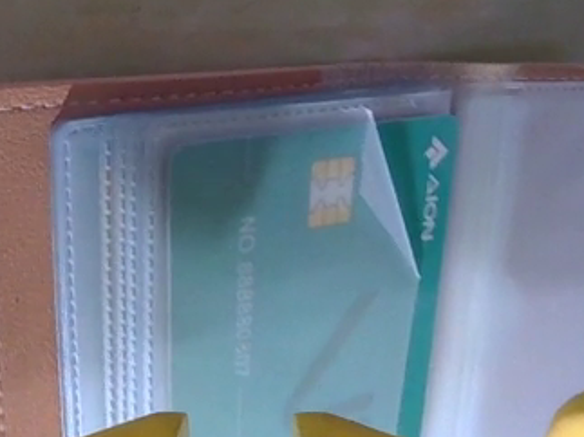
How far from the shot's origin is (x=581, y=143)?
0.147m

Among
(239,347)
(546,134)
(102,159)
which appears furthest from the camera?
(546,134)

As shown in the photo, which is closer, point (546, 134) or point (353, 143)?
point (353, 143)

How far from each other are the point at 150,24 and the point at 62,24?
13 millimetres

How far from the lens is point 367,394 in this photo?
13.2 cm

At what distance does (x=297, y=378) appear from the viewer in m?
0.121

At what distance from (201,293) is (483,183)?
0.197 ft

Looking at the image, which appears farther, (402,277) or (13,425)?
(402,277)

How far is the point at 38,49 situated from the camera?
9.3 cm

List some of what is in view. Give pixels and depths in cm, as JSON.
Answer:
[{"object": "teal credit card", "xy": [286, 273], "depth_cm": 11.3}, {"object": "card holder", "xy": [6, 273], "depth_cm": 9.5}]

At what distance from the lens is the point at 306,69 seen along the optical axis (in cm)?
11.9

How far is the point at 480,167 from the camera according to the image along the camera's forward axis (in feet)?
0.438

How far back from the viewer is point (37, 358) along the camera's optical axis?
100 millimetres

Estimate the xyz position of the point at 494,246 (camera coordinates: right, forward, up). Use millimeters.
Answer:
(39, 142, -5)

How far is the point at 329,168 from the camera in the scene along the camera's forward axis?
0.111 meters

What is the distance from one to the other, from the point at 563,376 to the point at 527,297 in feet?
0.088

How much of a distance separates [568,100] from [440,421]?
2.74 inches

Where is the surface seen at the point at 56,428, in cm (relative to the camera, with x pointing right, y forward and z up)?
(-3.5, 10.5, -3.1)
